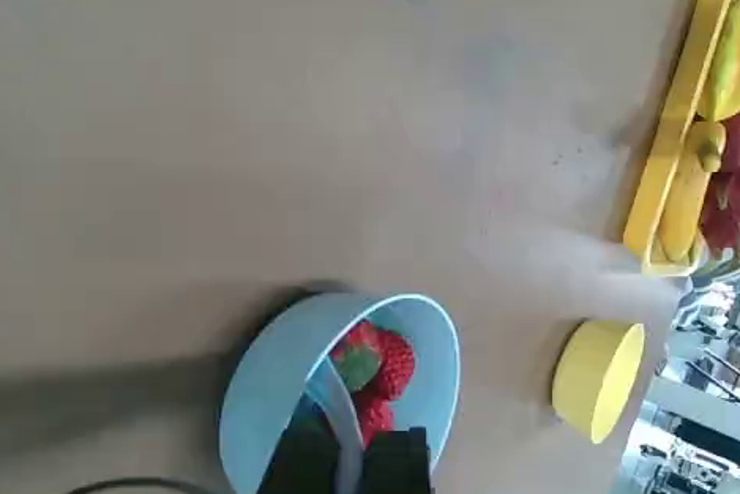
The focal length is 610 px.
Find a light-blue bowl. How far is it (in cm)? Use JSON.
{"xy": [281, 363], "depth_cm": 21.9}
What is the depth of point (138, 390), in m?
0.213
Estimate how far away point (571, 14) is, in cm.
37.9
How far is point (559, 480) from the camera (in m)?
0.685
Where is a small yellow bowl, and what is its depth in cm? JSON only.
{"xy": [600, 362], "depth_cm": 52.1}
